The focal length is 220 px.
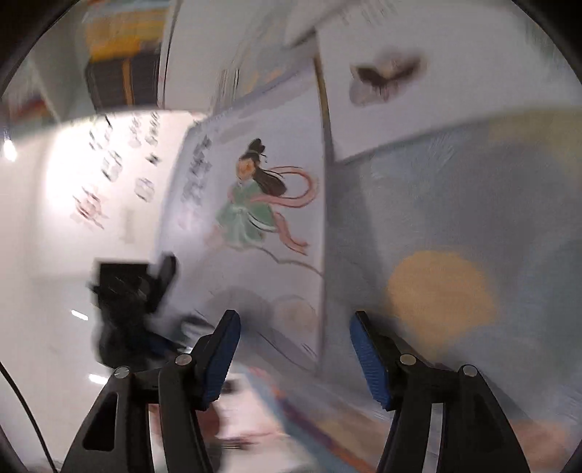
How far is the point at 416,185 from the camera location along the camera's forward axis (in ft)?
0.230

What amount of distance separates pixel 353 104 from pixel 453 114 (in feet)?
0.180

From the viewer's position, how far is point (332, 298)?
0.385ft

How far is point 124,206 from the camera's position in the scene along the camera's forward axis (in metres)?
1.295

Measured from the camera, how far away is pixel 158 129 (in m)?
1.358

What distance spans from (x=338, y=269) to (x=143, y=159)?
6.089 ft

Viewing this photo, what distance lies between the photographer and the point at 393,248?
0.083m

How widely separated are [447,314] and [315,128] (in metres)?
0.118

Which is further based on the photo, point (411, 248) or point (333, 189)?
point (333, 189)

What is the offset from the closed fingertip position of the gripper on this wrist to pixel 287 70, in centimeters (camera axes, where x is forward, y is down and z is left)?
(1.1, -19.2, 0.6)

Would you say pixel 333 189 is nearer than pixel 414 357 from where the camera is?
No

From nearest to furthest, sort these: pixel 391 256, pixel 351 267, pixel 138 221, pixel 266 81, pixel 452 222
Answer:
pixel 452 222
pixel 391 256
pixel 351 267
pixel 266 81
pixel 138 221

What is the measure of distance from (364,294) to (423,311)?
0.102ft

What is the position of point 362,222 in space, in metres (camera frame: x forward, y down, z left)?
(0.098, -0.015, -0.031)

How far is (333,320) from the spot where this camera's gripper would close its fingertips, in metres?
0.024

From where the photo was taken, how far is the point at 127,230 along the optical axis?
1319 millimetres

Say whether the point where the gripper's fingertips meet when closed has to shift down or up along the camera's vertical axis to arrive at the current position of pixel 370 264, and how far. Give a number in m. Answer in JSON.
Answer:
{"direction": "up", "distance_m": 0.033}

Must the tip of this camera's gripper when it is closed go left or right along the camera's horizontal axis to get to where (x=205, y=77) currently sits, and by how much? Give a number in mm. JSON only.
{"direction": "left", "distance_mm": 238}

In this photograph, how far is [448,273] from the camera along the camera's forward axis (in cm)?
6.2

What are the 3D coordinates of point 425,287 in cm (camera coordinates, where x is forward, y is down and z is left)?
(7.1, 1.1, -4.8)

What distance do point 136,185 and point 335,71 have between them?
1773mm

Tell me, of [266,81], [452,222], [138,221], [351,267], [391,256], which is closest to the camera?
[452,222]

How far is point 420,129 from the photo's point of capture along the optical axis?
6.4cm

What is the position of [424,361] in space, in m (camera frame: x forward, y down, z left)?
(0.071, 0.042, -0.052)

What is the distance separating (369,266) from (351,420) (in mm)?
96

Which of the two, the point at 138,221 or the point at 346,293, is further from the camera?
the point at 138,221

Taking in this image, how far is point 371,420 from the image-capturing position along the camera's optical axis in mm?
93
